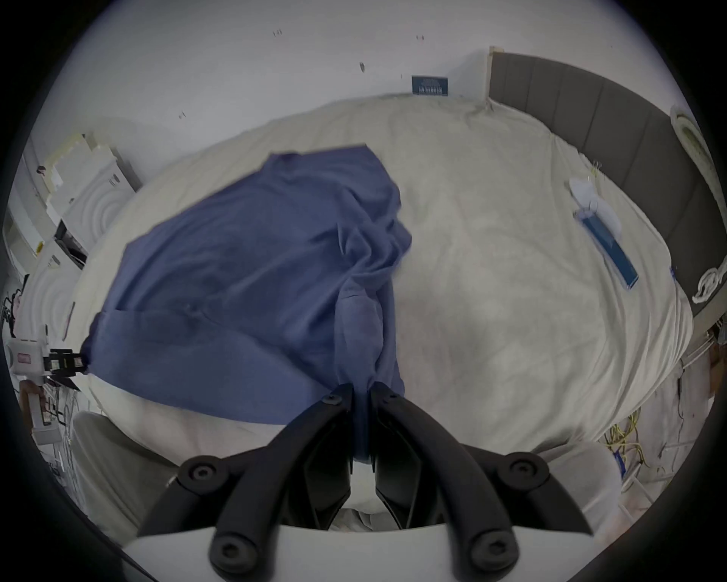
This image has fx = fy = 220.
The distance from the camera to the surface at (508, 350) is 152 mm.
The distance of the surface at (333, 122) from the surface at (262, 155) is about 230 mm.
Of the surface at (262, 155) and the surface at (365, 360), the camera is farther from the surface at (262, 155).
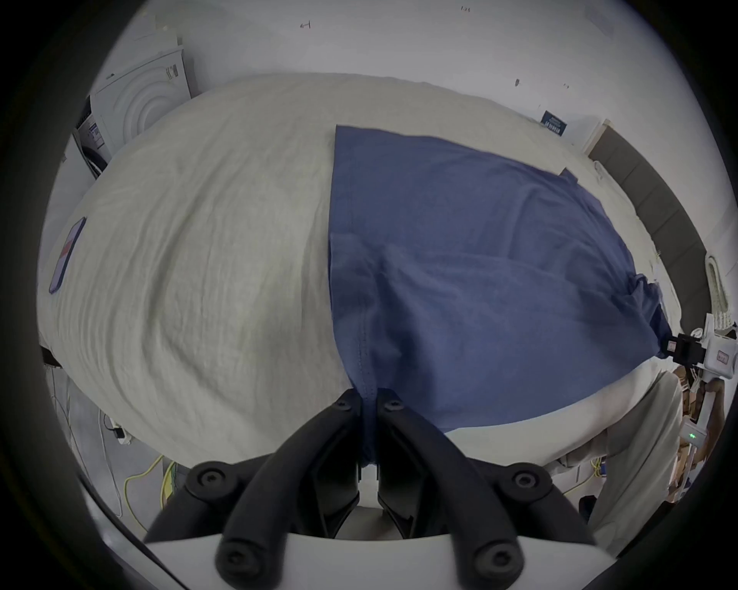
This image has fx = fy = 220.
The distance from the camera to the surface at (406, 429) is 70 mm.
The distance of the surface at (366, 305) from the surface at (257, 235) is about 112 mm.
Of the surface at (257, 235) and the surface at (477, 121), the camera is farther from the surface at (477, 121).
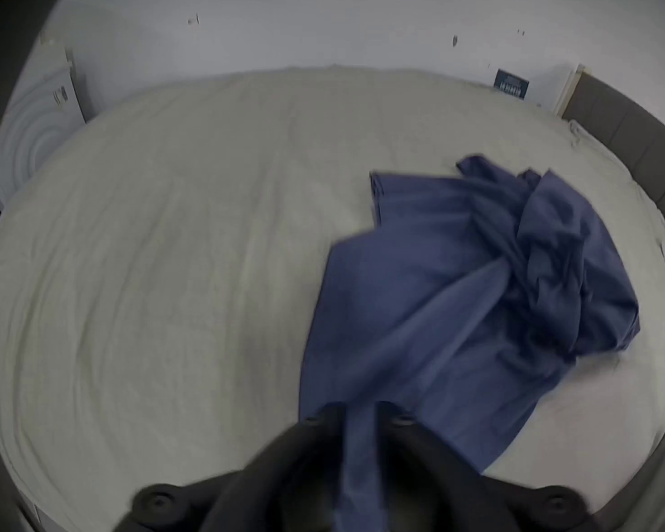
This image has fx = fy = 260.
The distance from the camera to the surface at (202, 219) is 227 mm.
The distance of the surface at (145, 194) from the surface at (207, 259) is about 160 mm.
Of the surface at (327, 376) and the surface at (520, 199), the camera is farther from the surface at (520, 199).
